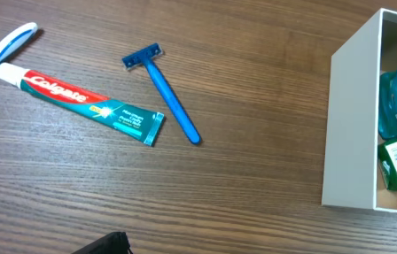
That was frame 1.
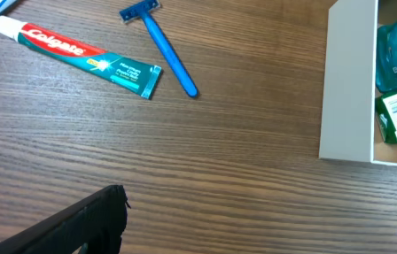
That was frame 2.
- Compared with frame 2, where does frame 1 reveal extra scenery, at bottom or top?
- Top.
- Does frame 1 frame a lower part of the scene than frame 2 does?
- No.
